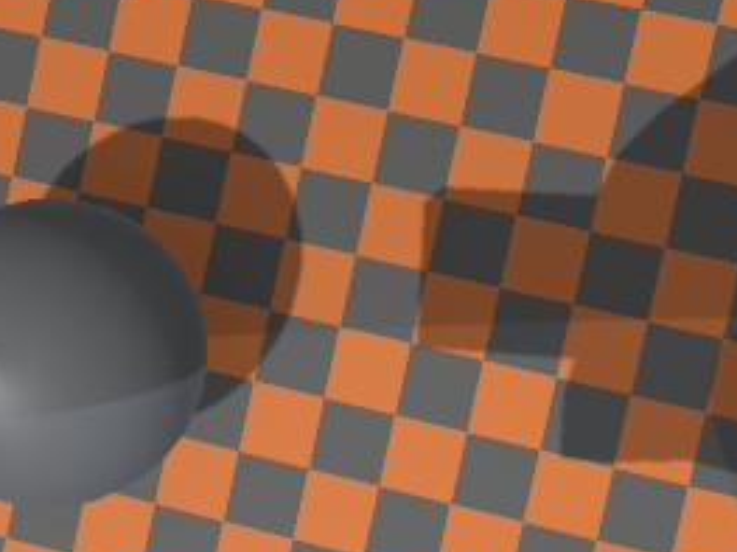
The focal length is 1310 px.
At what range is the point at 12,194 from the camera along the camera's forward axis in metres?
0.192

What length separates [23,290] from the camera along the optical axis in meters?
0.153

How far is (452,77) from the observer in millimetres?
183

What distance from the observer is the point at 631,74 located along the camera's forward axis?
7.06 inches

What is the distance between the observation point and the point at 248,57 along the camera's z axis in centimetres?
18.7

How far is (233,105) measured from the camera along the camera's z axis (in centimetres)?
18.7

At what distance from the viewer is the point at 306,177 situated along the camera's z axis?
186 mm

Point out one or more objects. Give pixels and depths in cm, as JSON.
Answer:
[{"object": "ball", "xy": [49, 354], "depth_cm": 15.1}]

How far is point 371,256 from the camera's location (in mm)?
185
